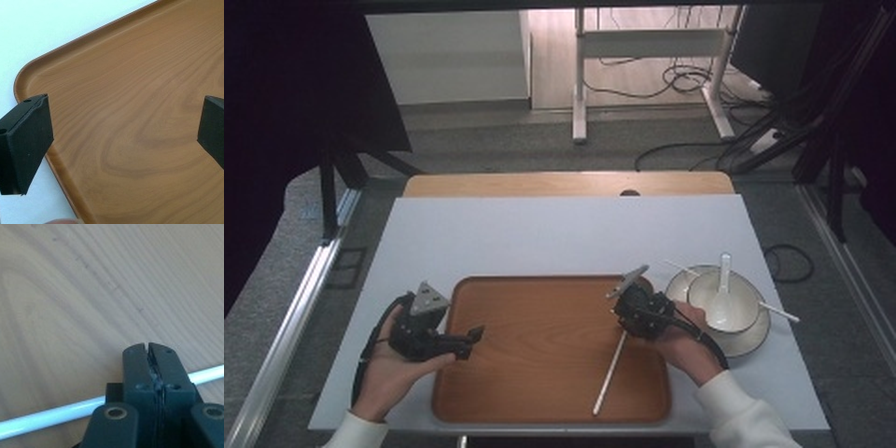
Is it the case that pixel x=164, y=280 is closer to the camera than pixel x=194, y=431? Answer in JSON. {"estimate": false}
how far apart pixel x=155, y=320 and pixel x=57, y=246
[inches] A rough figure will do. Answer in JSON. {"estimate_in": 2}
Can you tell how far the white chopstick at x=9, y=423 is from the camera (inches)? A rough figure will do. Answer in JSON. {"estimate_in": 4}
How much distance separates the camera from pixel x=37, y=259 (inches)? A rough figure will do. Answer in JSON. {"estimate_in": 5}
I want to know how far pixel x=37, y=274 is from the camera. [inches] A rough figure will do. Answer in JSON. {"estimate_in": 5}
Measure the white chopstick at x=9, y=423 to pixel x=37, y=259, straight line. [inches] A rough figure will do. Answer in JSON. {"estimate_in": 3}
